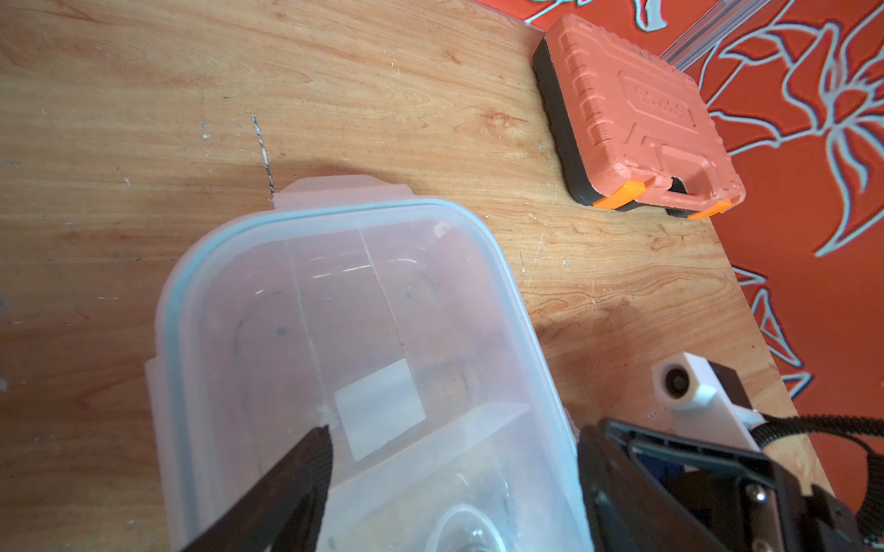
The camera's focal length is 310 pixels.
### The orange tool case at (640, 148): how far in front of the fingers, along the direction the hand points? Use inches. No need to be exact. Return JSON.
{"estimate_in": 10}

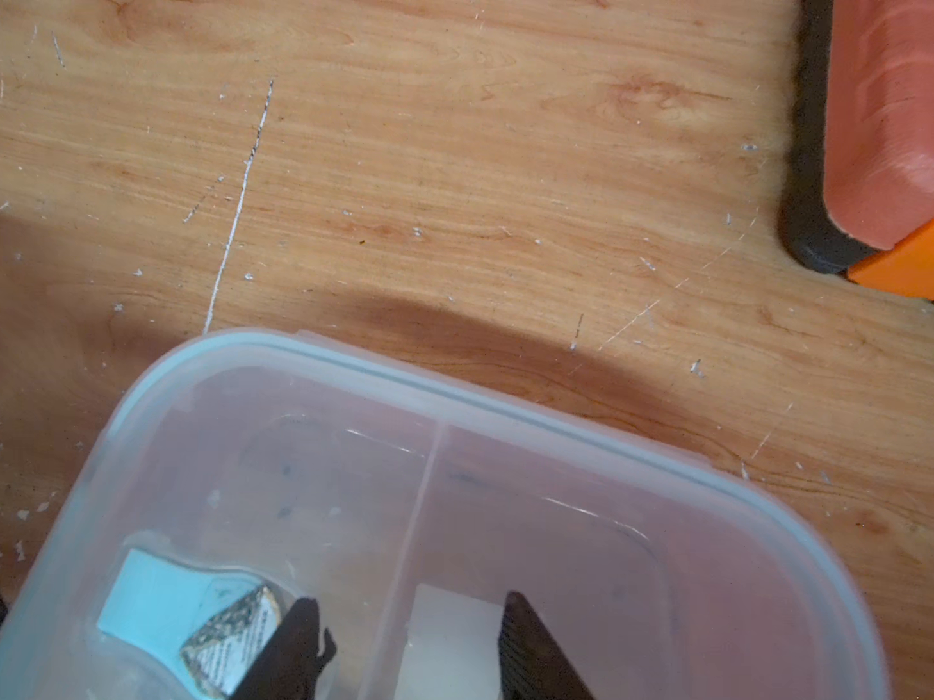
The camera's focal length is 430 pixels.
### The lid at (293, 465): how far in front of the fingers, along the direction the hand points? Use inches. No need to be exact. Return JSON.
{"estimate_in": 3}

